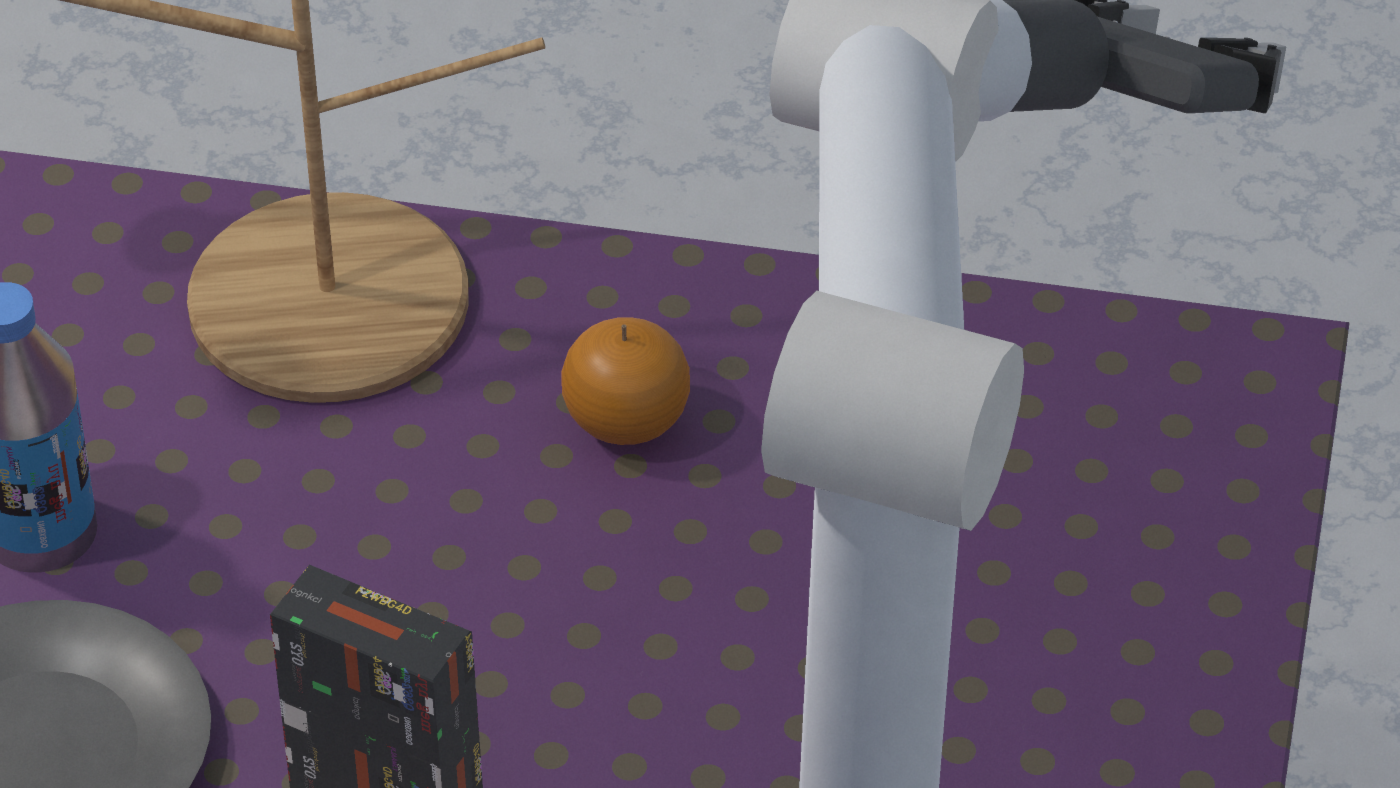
**Question:** The spot at [275, 368] is how far from the camera? A rough figure will do. Say it as you would aloud.
**Answer:** Two hundred sixty-one centimetres.

**Question:** How far does the spot at [902, 408] lie from the point of view of this shot? A rough figure will do. Say it as you would aloud.
**Answer:** One hundred ninety-three centimetres.

**Question:** What's the depth of the spot at [927, 472] in this frame? A rough figure will do. Say it as you would aloud.
**Answer:** One hundred ninety-three centimetres.

